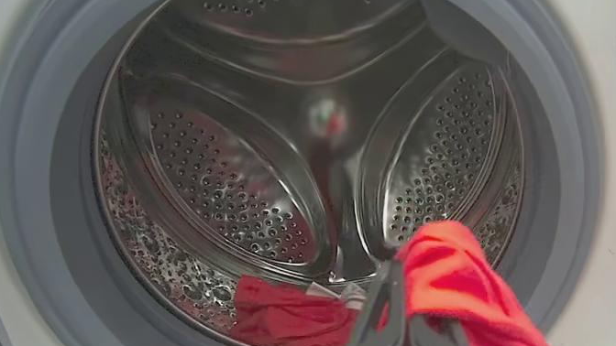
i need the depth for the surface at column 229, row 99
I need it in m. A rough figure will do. 0.57 m
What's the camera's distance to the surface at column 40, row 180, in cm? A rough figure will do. 24 cm
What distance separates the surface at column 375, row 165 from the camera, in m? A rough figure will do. 0.58 m
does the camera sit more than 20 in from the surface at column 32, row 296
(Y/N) N
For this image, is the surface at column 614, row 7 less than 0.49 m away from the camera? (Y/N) Y
